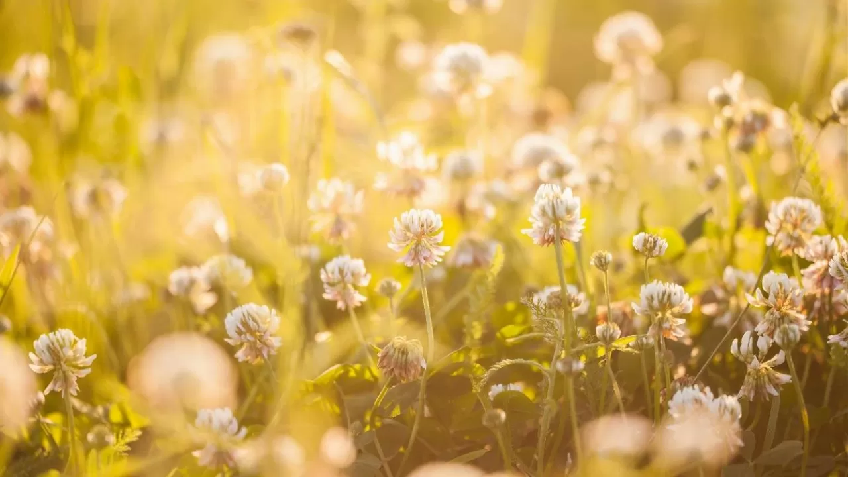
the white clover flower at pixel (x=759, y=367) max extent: 1 inch.
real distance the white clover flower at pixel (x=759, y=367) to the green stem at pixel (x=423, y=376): 4 inches.
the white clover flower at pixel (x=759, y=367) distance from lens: 14 inches.
